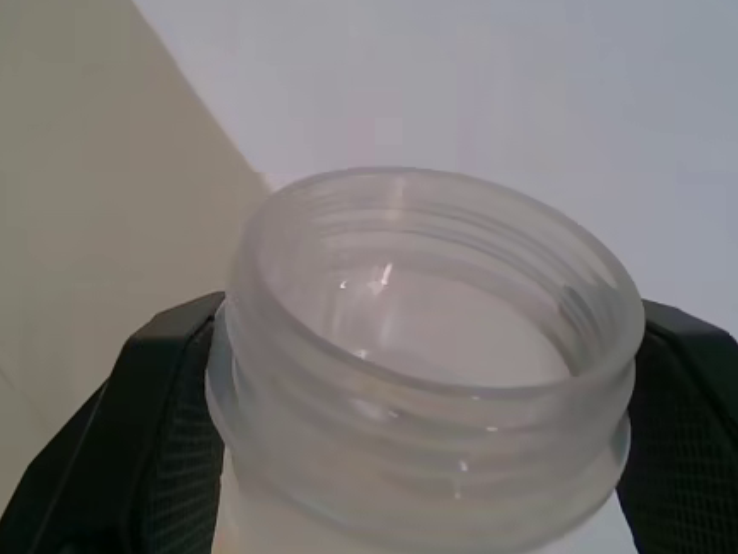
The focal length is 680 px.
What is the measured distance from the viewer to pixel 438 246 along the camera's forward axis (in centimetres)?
9.7

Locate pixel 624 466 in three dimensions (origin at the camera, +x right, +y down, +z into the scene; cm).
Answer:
(3.0, 2.2, 8.2)

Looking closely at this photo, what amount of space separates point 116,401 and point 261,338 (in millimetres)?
17

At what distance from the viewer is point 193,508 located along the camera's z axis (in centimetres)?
7.1

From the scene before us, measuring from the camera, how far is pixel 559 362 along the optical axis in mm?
90

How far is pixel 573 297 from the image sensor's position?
0.088 metres

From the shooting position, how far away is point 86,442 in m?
0.063

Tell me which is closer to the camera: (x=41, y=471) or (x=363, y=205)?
(x=41, y=471)

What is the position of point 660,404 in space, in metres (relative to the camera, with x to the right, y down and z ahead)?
(0.032, 0.014, 0.076)

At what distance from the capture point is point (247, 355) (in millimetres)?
75

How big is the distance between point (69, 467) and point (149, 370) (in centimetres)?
1.2

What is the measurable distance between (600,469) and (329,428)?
0.108 ft

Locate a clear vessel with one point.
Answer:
(426, 340)

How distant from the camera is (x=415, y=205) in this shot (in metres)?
0.096

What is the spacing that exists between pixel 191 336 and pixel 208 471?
0.050 ft

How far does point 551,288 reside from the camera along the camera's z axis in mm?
91
